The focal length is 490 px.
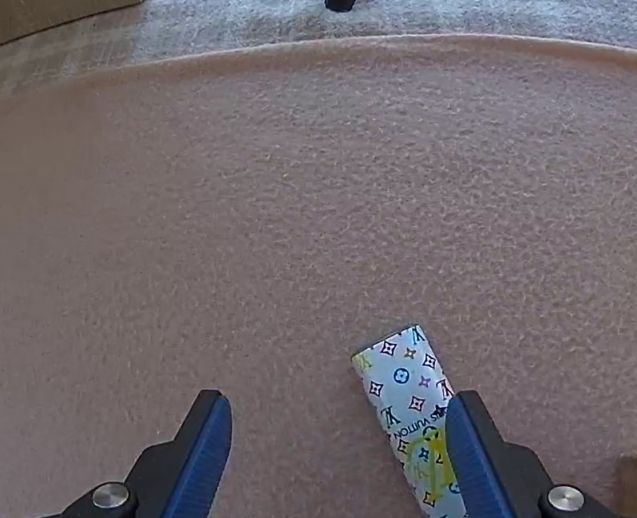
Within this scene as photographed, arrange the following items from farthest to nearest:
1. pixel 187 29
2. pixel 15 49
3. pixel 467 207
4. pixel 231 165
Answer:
pixel 15 49 → pixel 187 29 → pixel 231 165 → pixel 467 207

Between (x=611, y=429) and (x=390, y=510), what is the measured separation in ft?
0.240

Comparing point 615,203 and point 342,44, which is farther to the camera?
point 342,44

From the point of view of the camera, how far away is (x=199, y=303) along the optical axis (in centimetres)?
16.6

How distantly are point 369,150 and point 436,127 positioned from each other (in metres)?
0.026

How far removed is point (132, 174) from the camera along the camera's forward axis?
19.0 centimetres

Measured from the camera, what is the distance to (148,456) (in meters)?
0.088

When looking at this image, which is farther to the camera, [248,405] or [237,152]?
[237,152]

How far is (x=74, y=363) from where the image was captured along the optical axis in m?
0.167

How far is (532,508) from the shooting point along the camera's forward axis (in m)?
0.071

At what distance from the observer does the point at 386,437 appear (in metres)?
0.140

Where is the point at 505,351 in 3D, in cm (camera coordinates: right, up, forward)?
(5.7, -2.8, 14.2)

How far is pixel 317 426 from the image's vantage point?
0.145 m

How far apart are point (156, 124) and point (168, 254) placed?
2.41 inches

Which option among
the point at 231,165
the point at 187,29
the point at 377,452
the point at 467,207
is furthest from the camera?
the point at 187,29

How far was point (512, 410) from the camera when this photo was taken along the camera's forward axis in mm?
135

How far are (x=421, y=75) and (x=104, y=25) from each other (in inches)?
6.98

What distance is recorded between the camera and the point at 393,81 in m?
0.182

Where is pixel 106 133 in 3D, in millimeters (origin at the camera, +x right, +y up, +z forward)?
(-95, 56, 202)

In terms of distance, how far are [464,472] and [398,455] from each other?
3.7 cm

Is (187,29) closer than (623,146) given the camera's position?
No

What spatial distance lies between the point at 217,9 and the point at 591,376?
22.6cm

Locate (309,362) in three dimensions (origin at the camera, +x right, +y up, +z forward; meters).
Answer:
(-0.003, -0.032, 0.152)
